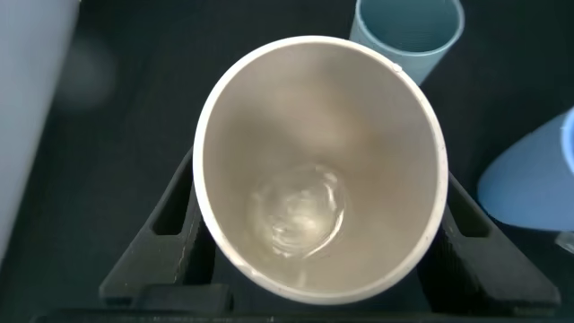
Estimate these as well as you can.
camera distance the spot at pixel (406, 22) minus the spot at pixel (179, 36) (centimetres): -9.0
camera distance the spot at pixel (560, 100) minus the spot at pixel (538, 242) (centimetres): 4.4
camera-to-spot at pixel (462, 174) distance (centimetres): 26.2
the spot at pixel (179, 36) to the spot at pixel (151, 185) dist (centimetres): 17.6
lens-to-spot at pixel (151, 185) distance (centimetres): 26.8
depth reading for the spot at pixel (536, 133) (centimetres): 19.0
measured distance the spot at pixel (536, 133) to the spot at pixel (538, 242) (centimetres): 11.1
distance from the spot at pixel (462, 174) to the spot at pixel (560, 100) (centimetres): 13.5
